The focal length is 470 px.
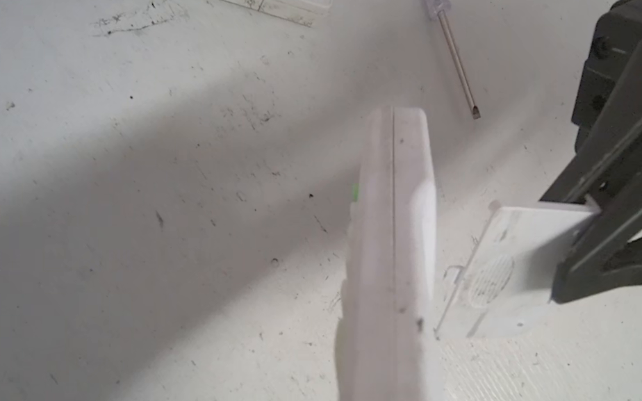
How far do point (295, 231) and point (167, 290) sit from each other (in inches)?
2.38

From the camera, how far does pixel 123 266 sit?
0.584ft

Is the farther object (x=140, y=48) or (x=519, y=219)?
(x=140, y=48)

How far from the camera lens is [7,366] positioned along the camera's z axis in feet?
0.50

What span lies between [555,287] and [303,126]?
14.8 centimetres

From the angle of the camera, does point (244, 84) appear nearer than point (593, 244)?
No

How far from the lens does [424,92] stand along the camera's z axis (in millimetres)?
291

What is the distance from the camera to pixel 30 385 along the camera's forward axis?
15.3 cm

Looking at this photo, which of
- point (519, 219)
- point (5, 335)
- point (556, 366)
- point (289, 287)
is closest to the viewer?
point (519, 219)

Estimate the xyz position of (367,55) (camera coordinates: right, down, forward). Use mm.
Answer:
(30, -77, 280)

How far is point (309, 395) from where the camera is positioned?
0.618 ft

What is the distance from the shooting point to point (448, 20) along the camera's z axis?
33.2 centimetres

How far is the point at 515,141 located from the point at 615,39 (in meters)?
0.17

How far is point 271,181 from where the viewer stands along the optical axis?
0.22m

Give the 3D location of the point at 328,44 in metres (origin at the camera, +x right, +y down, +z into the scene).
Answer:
(0.008, -0.078, 0.269)

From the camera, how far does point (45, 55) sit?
0.644ft

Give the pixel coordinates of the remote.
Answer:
(385, 345)

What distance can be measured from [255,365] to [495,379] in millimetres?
132

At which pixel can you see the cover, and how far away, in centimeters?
[509, 267], 12.3 centimeters
